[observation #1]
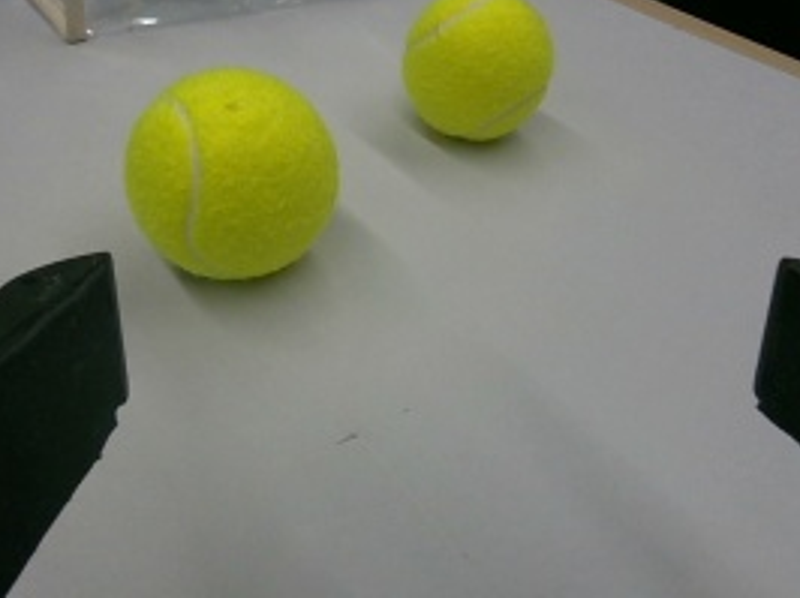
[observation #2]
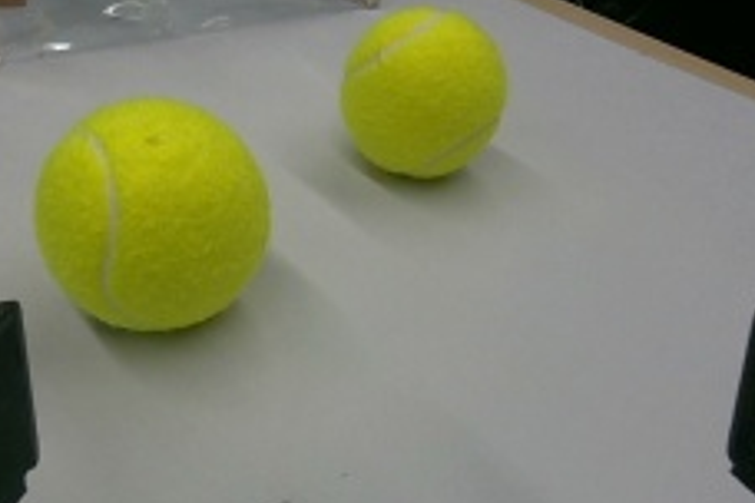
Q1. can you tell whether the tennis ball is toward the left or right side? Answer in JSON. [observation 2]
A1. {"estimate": "left"}

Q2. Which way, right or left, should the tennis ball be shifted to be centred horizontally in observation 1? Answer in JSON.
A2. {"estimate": "right"}

